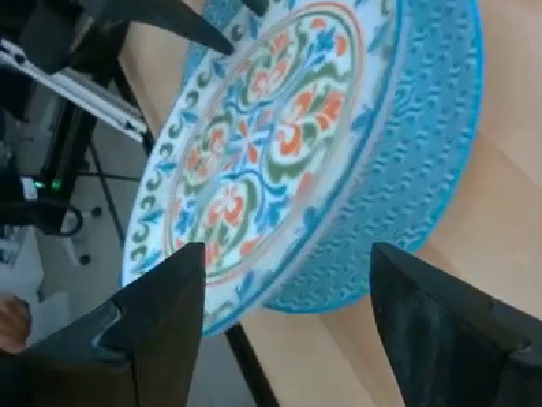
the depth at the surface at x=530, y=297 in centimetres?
16.0 cm

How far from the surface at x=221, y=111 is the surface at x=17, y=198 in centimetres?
40.3 cm

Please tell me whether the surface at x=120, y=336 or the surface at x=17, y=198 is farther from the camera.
The surface at x=17, y=198

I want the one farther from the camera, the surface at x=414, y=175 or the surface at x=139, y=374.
The surface at x=414, y=175

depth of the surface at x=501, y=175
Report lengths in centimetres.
16.7 cm

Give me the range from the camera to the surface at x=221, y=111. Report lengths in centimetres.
27.4 cm

